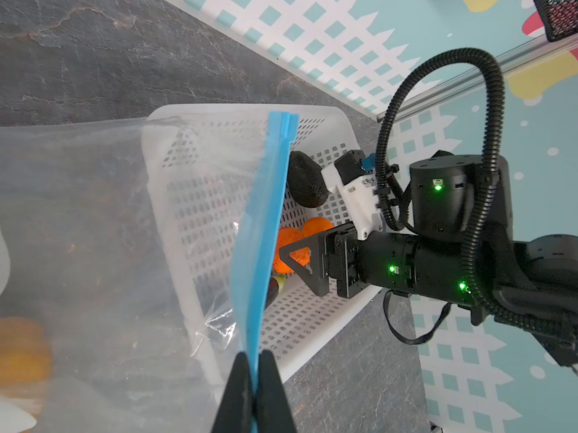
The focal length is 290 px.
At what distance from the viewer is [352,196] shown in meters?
0.335

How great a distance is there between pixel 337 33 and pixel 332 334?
1.621ft

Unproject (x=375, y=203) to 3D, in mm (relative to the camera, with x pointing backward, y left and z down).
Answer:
(-331, -91, -14)

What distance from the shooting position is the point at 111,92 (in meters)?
0.307

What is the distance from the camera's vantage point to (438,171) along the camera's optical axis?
24.6 cm

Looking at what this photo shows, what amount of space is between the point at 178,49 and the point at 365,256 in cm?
35.4

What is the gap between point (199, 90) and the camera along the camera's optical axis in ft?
1.295

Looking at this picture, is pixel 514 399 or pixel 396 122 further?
pixel 396 122

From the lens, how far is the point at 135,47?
336 mm

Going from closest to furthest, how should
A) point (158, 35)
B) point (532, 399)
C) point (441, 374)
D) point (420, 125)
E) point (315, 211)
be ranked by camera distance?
1. point (158, 35)
2. point (315, 211)
3. point (532, 399)
4. point (441, 374)
5. point (420, 125)

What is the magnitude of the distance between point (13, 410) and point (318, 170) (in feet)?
1.384

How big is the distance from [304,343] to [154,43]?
39.6cm

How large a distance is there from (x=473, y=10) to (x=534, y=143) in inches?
11.30

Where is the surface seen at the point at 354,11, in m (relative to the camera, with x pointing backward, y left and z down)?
(-0.514, -0.110, -0.337)

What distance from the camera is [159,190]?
0.746 ft

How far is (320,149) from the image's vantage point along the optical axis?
498 millimetres

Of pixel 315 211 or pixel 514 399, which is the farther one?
pixel 514 399

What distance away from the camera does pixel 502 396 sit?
2.188 ft

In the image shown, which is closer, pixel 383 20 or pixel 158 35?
pixel 158 35

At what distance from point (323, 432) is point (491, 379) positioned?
0.425m

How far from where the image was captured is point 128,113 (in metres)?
0.318

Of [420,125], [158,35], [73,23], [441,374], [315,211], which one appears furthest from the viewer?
[420,125]

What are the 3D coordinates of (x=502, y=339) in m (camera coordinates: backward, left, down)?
(-0.670, -0.428, 0.232)
